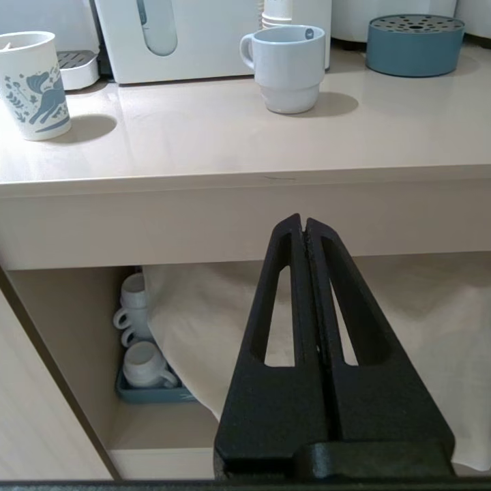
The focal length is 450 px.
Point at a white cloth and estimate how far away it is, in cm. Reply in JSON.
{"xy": [487, 311], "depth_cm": 65.2}
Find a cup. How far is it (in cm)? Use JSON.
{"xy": [17, 58], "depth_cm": 39.9}
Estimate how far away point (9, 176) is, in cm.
39.7
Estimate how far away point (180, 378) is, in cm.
69.1
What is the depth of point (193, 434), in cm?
72.3
